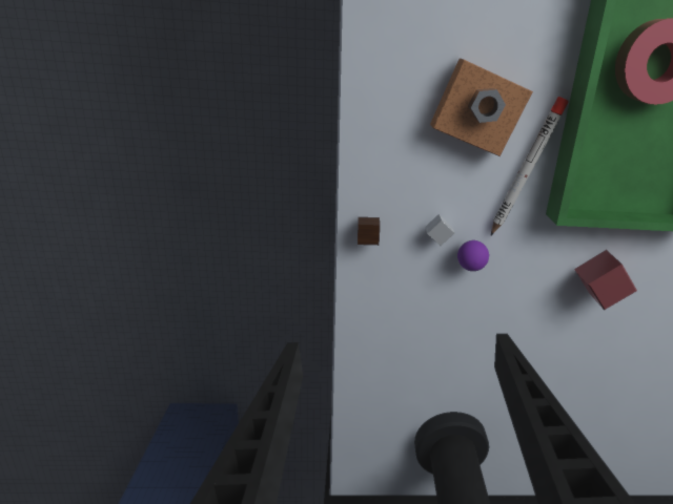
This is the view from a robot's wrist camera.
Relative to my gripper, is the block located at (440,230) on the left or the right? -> right
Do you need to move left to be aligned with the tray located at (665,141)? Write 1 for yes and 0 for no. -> 0
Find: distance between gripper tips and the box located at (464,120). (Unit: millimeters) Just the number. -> 296
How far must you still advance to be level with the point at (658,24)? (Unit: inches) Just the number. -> 11.5
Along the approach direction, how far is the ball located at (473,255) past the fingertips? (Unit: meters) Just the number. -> 0.277
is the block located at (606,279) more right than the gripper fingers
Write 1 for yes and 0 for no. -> 1
